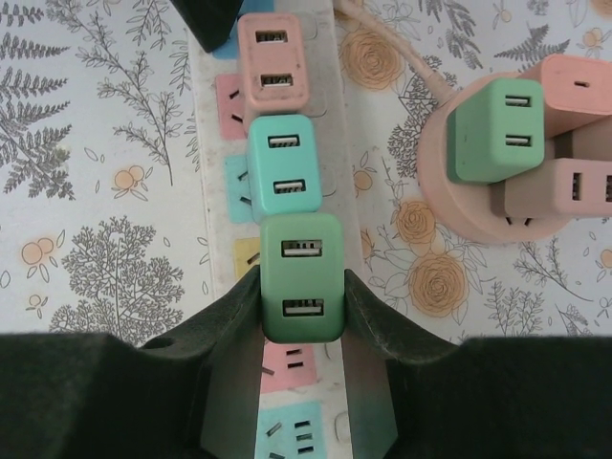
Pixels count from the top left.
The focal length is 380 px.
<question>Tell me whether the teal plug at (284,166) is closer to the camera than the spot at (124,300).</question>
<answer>yes</answer>
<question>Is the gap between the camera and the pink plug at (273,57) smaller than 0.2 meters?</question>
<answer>yes</answer>
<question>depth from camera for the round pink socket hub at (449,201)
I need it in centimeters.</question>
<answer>21.1 centimeters, roughly.</answer>
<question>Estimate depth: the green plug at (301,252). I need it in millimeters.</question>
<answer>The green plug at (301,252) sits about 117 millimeters away.</answer>
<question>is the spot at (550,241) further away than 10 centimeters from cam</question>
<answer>yes</answer>
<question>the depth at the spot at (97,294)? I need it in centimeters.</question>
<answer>It's 20.0 centimeters away.</answer>
